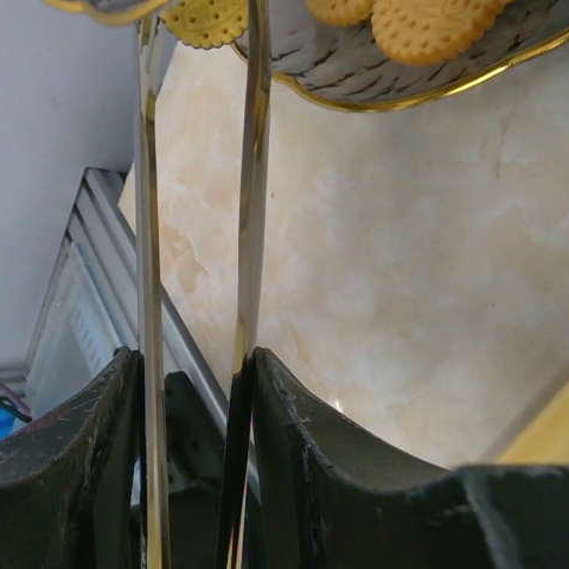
Which vertical line of a 3x3 composition grid lies farther from the round yellow biscuit at (x=427, y=30): left or right?
Answer: left
From the camera's perspective, if the gripper moves sideways to knock the round yellow biscuit at (x=427, y=30) aside, is the gripper side farthest from the round yellow biscuit at (x=427, y=30) its right or left?
Answer: left
